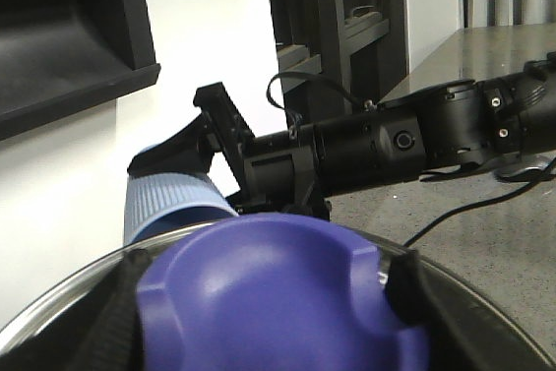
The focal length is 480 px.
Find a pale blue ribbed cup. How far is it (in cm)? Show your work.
Pixel: (165, 202)
Edge pixels: (125, 212), (216, 188)
Size in pixels = √((216 − 125)² + (212 − 188)²) = 94 px
Real size ≈ 6.7 cm
Depth = focal length × real size / size in pixels = 480 × 6.7 / 94 = 34.2 cm
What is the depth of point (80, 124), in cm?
52.5
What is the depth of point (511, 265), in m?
0.635
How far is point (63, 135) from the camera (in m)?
0.510
